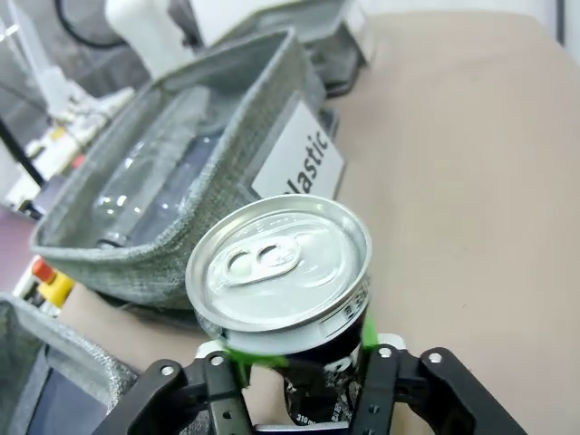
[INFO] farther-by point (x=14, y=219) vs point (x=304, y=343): 54.1 centimetres
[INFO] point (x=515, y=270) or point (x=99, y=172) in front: point (x=515, y=270)
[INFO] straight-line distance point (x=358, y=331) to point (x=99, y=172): 34.2 centimetres
